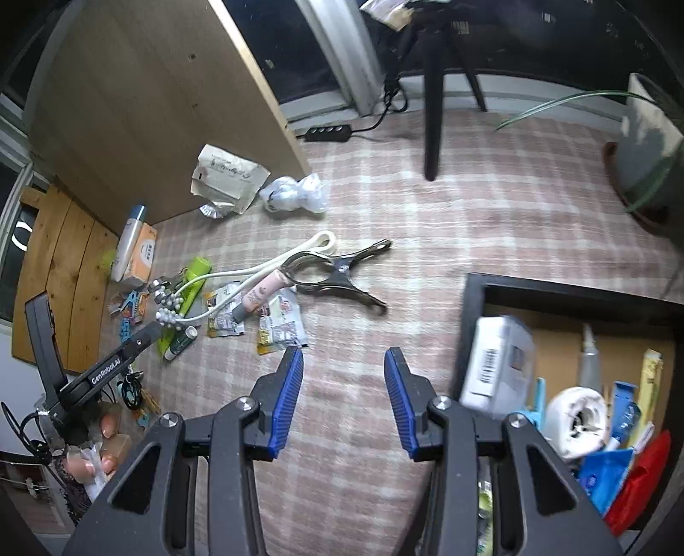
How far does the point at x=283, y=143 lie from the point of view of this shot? 10.2 inches
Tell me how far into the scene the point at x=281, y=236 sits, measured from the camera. 11.7 inches
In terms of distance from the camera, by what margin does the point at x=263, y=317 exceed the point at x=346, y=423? 1.7 inches
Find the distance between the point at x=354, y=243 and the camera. 10.3 inches
